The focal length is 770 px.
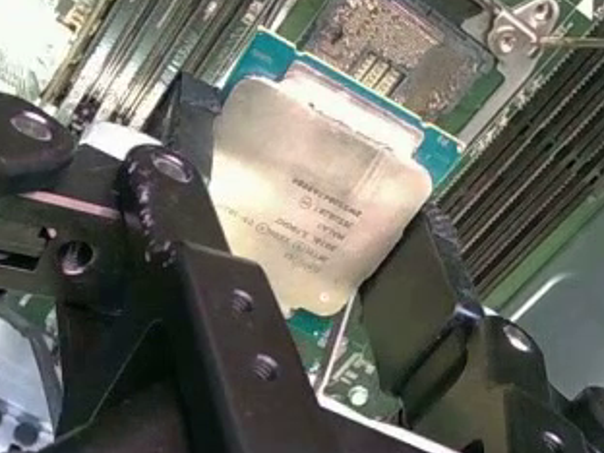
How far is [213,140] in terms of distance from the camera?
0.435 feet

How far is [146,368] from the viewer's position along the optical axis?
0.304ft

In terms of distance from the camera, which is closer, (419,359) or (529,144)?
(419,359)

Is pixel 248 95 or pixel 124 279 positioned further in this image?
pixel 248 95

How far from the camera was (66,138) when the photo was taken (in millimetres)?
108

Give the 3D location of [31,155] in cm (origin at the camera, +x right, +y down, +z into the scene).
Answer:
(-3.6, -0.9, 9.9)

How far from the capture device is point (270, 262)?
15.5cm

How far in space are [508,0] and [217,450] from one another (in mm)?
192

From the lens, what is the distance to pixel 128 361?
3.69 inches

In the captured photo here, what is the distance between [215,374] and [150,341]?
0.062 ft

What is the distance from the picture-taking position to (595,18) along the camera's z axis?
23.2cm

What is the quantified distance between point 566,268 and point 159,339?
20.5 cm

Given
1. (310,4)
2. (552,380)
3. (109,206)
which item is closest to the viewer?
(109,206)

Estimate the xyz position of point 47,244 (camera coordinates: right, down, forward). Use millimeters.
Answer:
(-35, 3, 104)

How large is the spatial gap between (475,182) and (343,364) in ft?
0.28

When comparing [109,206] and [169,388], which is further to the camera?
[109,206]

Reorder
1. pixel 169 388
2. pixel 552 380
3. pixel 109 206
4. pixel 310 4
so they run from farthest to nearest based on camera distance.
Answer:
pixel 552 380 → pixel 310 4 → pixel 109 206 → pixel 169 388

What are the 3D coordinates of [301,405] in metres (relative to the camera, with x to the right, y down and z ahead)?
(0.000, 0.018, 0.078)

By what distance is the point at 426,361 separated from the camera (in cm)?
13.2

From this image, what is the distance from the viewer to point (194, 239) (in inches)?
3.93

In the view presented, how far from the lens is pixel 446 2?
0.738 feet

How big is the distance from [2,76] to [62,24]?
0.087 feet

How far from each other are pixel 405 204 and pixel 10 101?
3.00 inches
